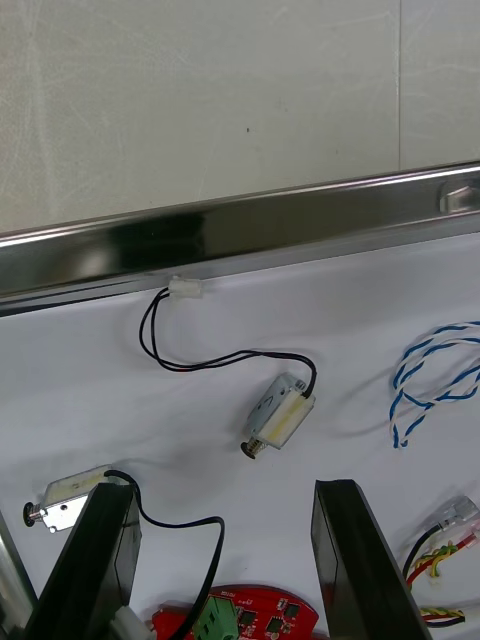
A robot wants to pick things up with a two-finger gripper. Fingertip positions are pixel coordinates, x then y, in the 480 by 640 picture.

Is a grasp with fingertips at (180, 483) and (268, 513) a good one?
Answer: No

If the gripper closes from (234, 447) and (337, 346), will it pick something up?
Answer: No

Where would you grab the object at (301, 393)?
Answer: [[232, 388], [323, 423]]

